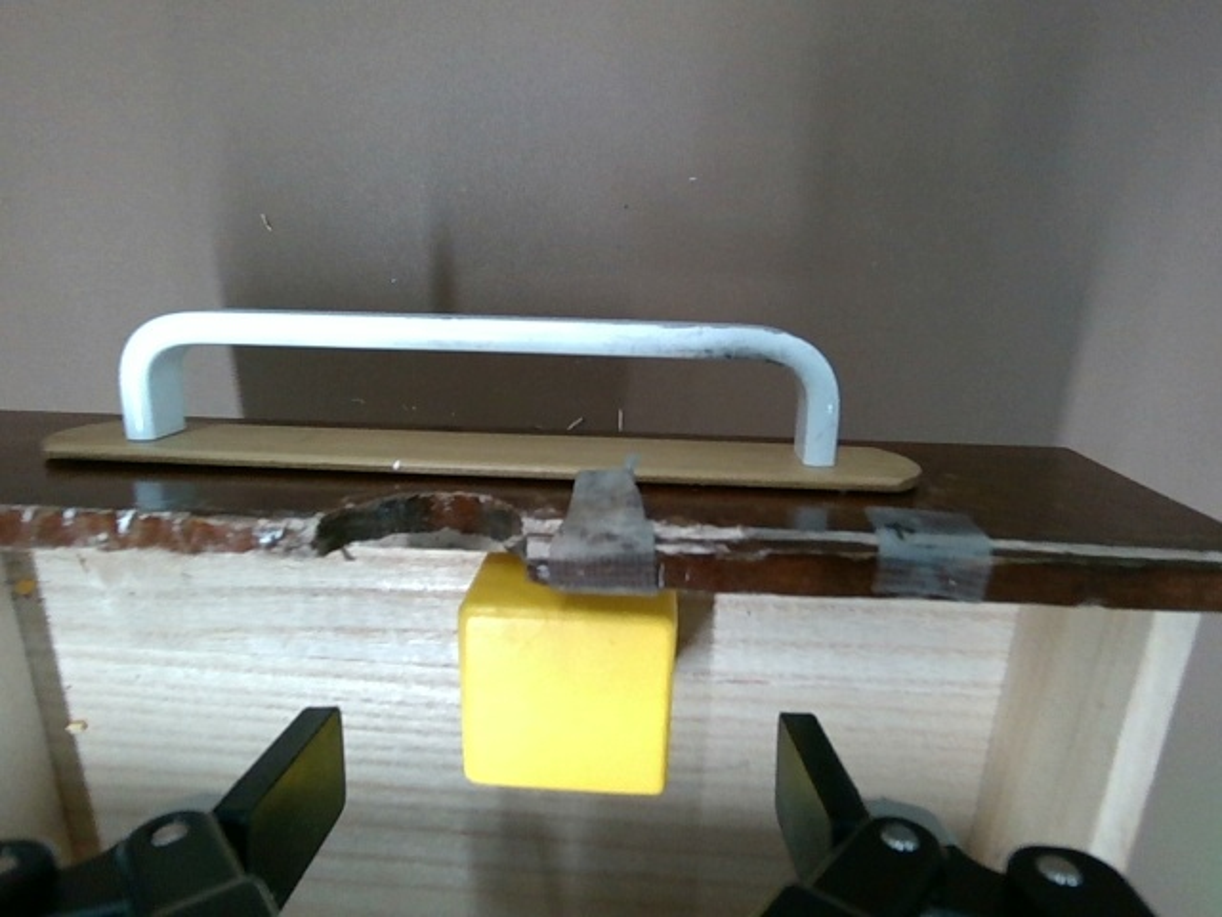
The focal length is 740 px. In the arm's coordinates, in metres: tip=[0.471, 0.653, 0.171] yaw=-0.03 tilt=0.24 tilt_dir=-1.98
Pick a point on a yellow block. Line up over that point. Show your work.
Yellow block: at (569, 698)
Spot straight below the gripper: (570, 714)
Error right in the image ≈ 0.000 m
Error up in the image ≈ 0.005 m
Image right, in the arm's axes = (cos(yaw), sin(yaw)) = (cos(-0.03), sin(-0.03)) = (1.000, -0.030)
Image up, in the arm's axes = (-sin(yaw), cos(yaw)) = (0.030, 1.000)
Move = error right · image right + error up · image up = 0.000 · (1.000, -0.030) + 0.005 · (0.030, 1.000) = (0.000, 0.005) m
Goal = tip + move = (0.471, 0.653) + (0.000, 0.005) = (0.471, 0.658) m
Length of the move = √(0.000² + 0.005²) = 0.005 m
Lined up before moving (within 0.02 m)? 0.005 < 0.02, so yes
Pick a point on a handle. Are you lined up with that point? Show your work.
Handle: at (476, 335)
Spot straight below the gripper: (570, 714)
Error right in the image ≈ -0.021 m
Error up in the image ≈ 0.084 m
Image right, in the arm's axes = (cos(yaw), sin(yaw)) = (cos(-0.03), sin(-0.03)) = (1.000, -0.030)
Image up, in the arm's axes = (-sin(yaw), cos(yaw)) = (0.030, 1.000)
Move = error right · image right + error up · image up = -0.021 · (1.000, -0.030) + 0.084 · (0.030, 1.000) = (-0.018, 0.085) m
Goal = tip + move = (0.471, 0.653) + (-0.018, 0.085) = (0.453, 0.738) m
Length of the move = √((-0.018)² + 0.085²) = 0.087 m
Lined up (within 0.02 m)? 0.087 ≥ 0.02, so no
